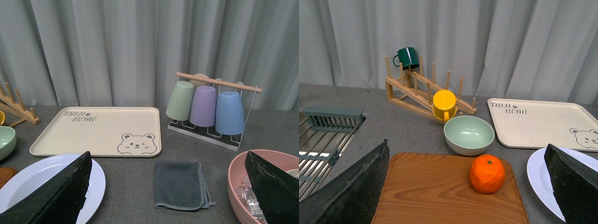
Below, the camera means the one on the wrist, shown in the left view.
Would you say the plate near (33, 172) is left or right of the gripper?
left
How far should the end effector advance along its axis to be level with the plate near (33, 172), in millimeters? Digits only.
227
